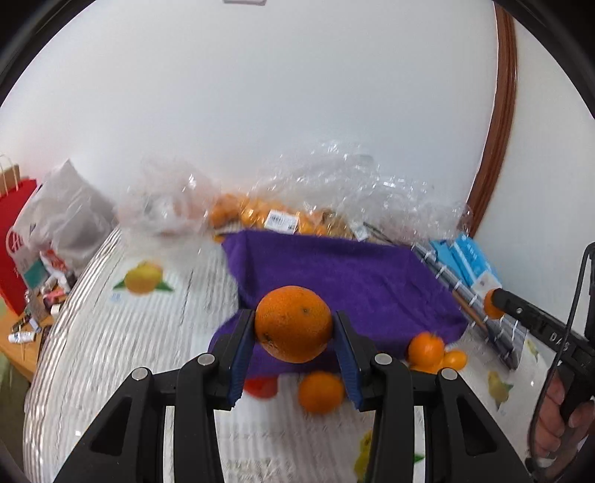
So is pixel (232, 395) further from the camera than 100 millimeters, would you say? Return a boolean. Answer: false
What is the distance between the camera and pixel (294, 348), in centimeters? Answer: 10.2 centimeters
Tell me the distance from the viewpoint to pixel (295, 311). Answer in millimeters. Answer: 106 millimeters
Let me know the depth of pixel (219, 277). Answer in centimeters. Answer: 29.8 centimeters
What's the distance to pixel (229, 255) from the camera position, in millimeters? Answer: 303 millimeters
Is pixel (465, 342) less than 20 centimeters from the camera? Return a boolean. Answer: false
